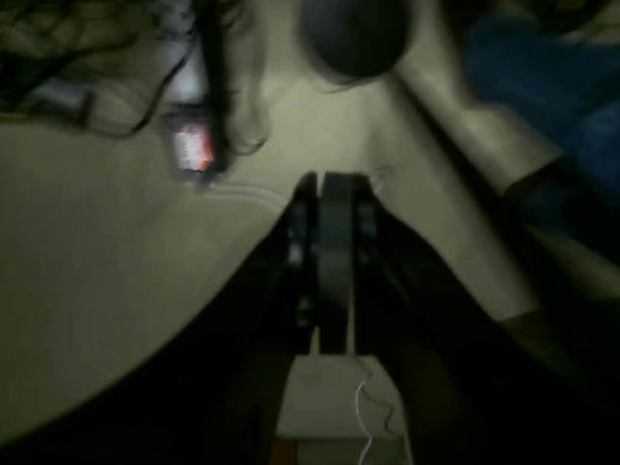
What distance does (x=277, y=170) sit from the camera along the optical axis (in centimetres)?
84.9

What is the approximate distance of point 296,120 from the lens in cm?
80.1

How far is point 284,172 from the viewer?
85.1 centimetres

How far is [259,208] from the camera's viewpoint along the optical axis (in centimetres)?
88.1

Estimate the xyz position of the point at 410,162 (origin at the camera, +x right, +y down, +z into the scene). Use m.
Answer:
(0.206, -0.142, 0.838)

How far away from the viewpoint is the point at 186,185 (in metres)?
0.85

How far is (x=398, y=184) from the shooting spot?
2.824 ft

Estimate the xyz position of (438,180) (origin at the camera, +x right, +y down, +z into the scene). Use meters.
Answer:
(0.271, -0.109, 0.857)

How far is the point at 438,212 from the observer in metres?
0.89

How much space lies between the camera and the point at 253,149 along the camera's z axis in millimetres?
831

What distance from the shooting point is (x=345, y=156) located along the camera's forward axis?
834mm

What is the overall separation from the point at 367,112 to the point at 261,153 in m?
0.22

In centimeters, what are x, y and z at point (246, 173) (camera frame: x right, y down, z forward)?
(-12.7, -11.8, 85.2)
